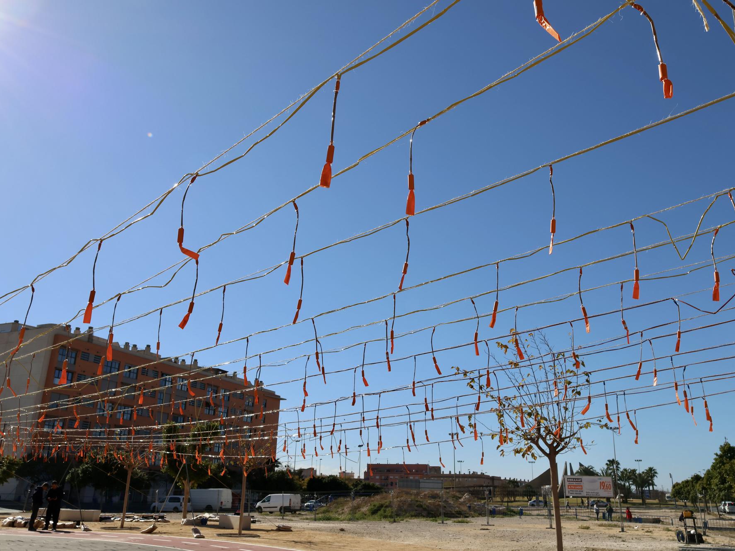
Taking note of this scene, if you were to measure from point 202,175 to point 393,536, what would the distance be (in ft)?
79.4

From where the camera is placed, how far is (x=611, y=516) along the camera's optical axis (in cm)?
4353

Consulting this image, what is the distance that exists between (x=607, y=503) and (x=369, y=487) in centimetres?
3021

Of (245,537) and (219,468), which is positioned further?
(219,468)

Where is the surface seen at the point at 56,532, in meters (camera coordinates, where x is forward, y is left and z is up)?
(20.63, 10.83, -8.94)

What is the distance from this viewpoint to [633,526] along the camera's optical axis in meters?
36.4

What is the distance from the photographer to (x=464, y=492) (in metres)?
61.7

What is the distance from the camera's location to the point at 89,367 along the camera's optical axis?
58572 mm

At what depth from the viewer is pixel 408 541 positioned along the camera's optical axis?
24.4 metres

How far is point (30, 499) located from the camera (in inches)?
2139

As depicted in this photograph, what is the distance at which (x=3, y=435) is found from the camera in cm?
2243

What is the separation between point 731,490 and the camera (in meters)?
44.3

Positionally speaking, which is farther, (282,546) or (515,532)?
(515,532)

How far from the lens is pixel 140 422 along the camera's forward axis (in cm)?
6129

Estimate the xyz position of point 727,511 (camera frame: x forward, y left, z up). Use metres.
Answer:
(52.52, -31.90, -20.95)

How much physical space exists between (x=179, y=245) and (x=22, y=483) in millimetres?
59181

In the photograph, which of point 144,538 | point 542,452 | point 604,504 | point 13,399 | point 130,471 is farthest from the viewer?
point 604,504

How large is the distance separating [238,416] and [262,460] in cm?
2975

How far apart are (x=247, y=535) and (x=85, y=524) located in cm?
843

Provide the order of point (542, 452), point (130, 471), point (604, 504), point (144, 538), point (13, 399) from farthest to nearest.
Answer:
point (604, 504), point (13, 399), point (130, 471), point (144, 538), point (542, 452)

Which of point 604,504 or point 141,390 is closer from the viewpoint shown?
point 141,390

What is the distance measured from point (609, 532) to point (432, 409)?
1973cm

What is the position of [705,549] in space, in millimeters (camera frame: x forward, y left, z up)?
(20402, -11608, -9432)
